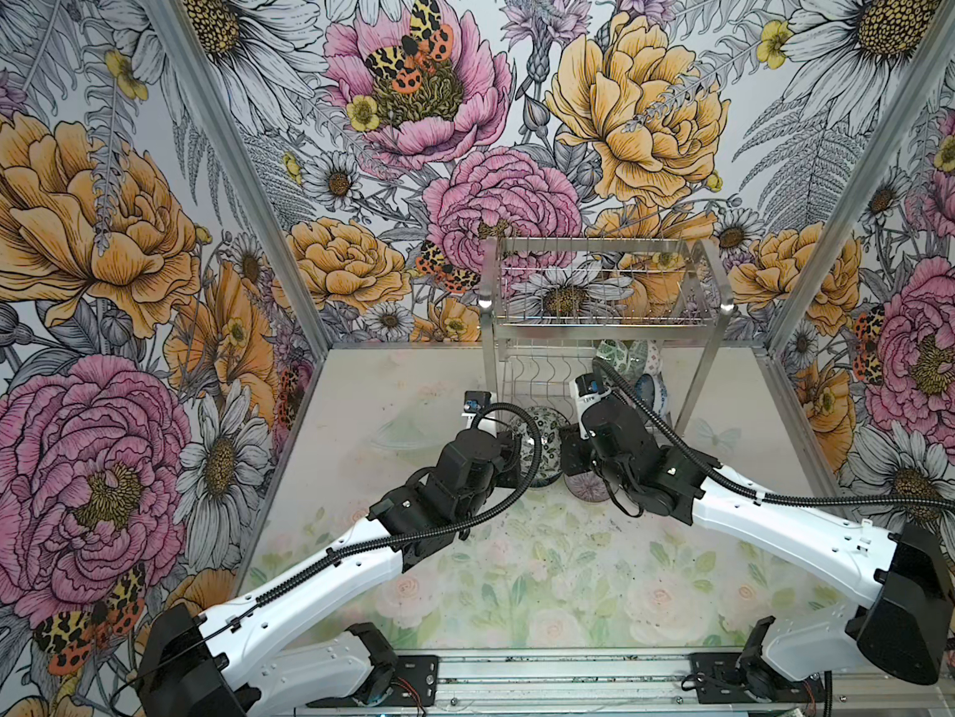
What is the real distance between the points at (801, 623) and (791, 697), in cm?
23.4
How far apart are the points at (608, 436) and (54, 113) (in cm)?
75.5
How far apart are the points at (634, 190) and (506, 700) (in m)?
0.95
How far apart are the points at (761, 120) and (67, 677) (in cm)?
132.3
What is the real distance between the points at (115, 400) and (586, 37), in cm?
88.3
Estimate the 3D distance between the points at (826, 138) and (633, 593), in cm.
91.5
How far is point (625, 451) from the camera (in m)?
0.58
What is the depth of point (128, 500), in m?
0.66
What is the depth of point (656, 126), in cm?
87.2
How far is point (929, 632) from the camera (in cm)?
41.3
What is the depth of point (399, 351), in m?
1.23
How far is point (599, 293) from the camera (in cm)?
114.2
